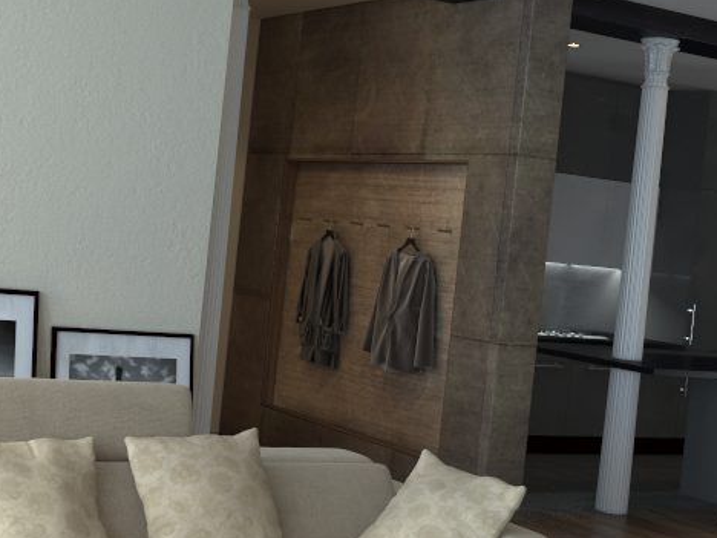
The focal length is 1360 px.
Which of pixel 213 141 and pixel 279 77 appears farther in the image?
pixel 279 77

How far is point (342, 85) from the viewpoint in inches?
343

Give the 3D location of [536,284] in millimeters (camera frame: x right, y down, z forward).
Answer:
(951, 80, 7416)

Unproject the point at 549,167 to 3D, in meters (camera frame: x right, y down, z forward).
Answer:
(1.02, -0.54, 7.40)

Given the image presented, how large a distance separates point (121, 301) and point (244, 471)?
179 centimetres

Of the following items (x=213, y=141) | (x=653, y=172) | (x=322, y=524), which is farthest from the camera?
(x=653, y=172)

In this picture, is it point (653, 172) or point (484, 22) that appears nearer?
point (484, 22)

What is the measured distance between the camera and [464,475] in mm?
4796

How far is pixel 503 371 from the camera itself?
24.1ft

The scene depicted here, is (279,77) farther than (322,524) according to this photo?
Yes

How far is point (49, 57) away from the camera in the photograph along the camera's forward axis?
5.78m

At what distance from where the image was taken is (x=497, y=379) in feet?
24.0

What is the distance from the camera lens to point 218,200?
22.2 ft

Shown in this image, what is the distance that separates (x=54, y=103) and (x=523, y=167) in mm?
2653

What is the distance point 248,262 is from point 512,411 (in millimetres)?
2807

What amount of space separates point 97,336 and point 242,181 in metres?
3.83

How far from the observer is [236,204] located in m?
9.68

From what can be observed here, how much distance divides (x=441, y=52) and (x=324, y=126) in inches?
49.4

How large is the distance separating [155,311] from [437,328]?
2.23 meters

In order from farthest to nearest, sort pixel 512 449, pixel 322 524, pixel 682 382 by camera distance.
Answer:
pixel 682 382, pixel 512 449, pixel 322 524

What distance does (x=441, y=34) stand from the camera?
25.9 ft

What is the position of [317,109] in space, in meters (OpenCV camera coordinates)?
(-0.27, -1.05, 8.95)

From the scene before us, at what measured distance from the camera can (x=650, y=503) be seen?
353 inches
